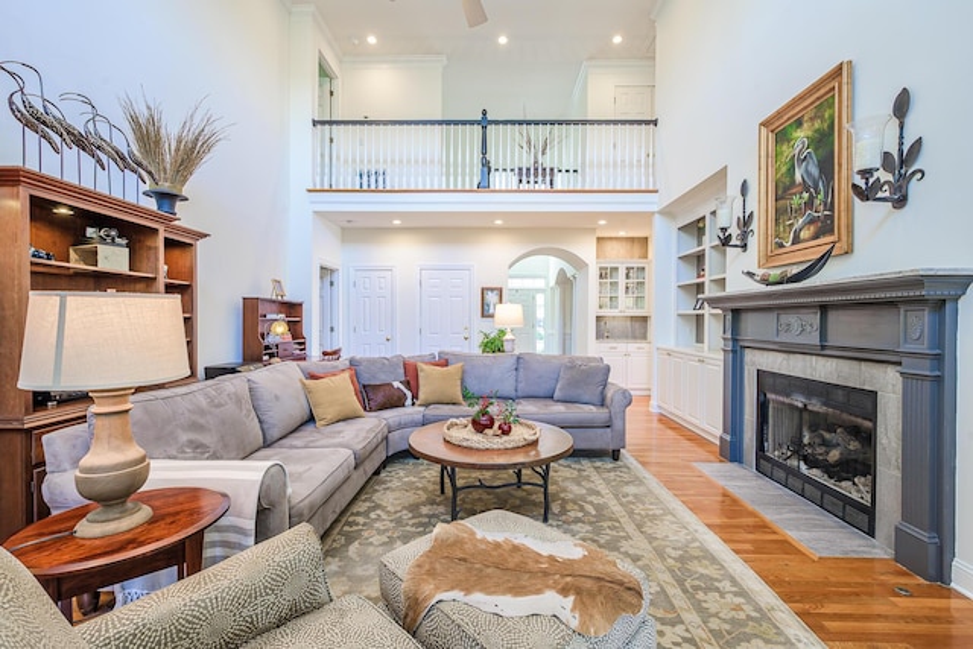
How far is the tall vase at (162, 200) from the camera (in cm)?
306.6
